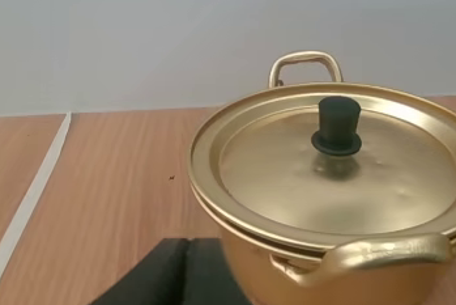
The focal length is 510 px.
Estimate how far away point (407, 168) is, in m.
0.271
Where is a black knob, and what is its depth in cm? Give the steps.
Location: (336, 139)
Edge pixels: (336, 96), (336, 155)
Span in pixels = 155 − 96 = 59 px
Physical span ≈ 3.2 cm
Depth = focal length × physical span ÷ span in pixels = 510 × 3.2 ÷ 59 = 27.7 cm
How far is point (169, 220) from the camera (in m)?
0.354
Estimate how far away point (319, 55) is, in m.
0.366
